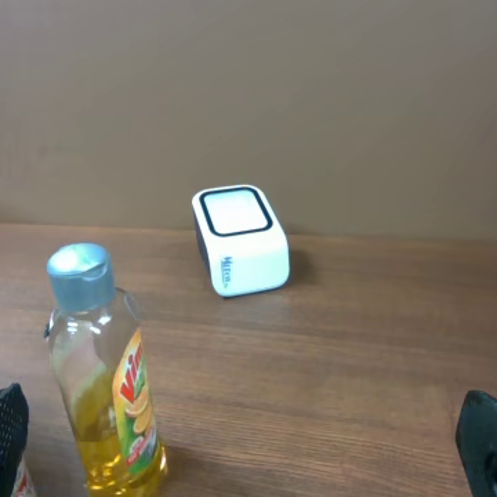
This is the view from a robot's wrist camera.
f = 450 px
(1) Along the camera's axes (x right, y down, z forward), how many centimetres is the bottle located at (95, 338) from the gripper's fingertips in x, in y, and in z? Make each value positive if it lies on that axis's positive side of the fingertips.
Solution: (-7.4, 1.2, 13.2)
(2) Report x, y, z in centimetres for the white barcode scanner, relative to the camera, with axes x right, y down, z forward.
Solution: (-0.3, -1.6, 49.5)
